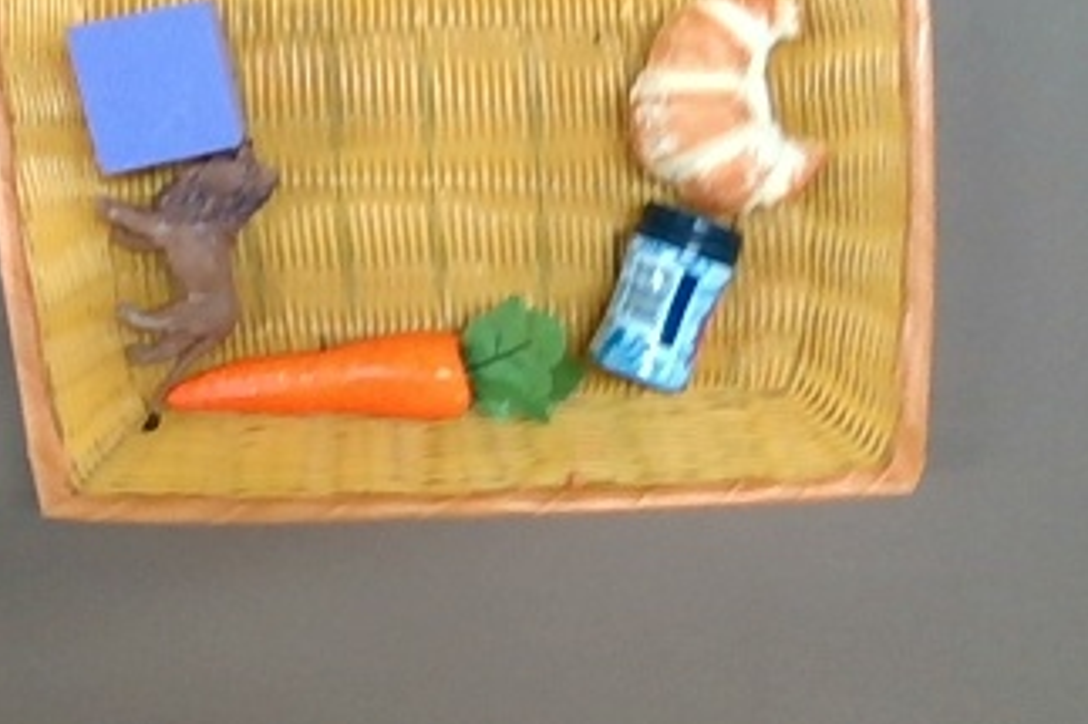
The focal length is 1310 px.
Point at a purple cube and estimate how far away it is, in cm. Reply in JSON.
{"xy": [153, 72], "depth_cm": 53.2}
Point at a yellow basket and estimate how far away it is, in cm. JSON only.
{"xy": [446, 5], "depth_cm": 59.2}
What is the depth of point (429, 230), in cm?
61.1
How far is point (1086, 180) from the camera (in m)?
0.61
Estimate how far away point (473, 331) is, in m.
0.60
